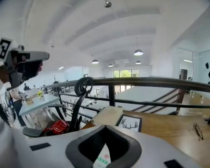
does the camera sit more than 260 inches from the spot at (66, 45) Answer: no
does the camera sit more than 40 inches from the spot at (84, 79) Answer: no
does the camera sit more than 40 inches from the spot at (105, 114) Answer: no
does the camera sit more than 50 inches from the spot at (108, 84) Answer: no
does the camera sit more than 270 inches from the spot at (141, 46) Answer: no
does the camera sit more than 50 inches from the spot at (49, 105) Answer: no
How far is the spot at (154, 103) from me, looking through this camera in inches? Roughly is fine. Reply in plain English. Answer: Maybe 17 inches.
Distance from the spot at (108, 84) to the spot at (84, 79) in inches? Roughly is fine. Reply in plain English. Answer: The distance is about 10 inches.
